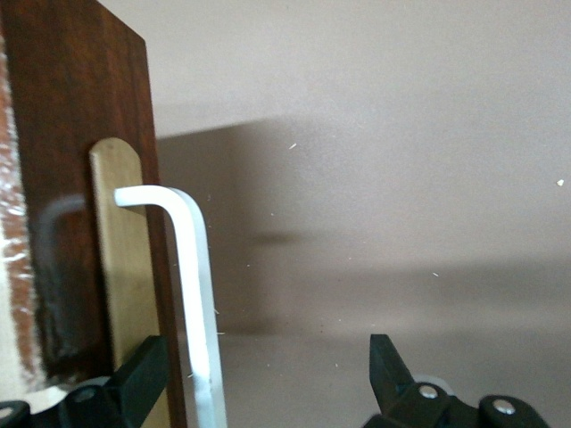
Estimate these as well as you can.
the handle camera depth (m): 0.133
wrist-cam TCP alignment to the handle (m; use signs: + is left and up): (+0.031, +0.069)
